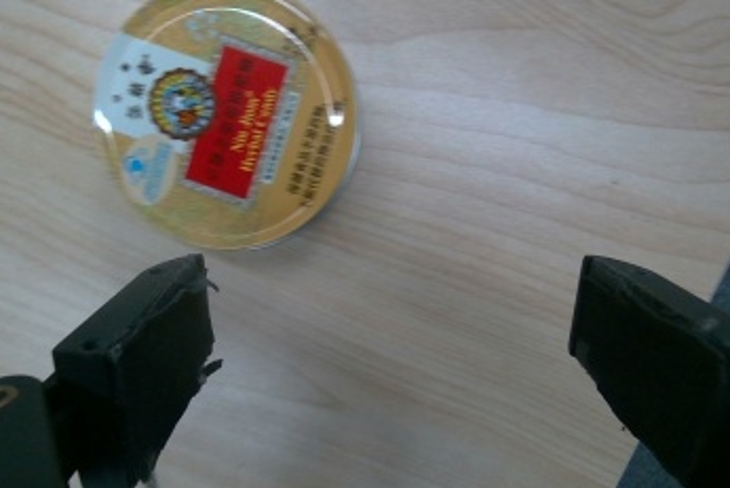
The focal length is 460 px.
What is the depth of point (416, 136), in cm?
14.4
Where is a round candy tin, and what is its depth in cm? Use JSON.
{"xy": [224, 106], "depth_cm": 12.0}
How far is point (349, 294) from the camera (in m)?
0.150
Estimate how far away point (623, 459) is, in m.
0.157
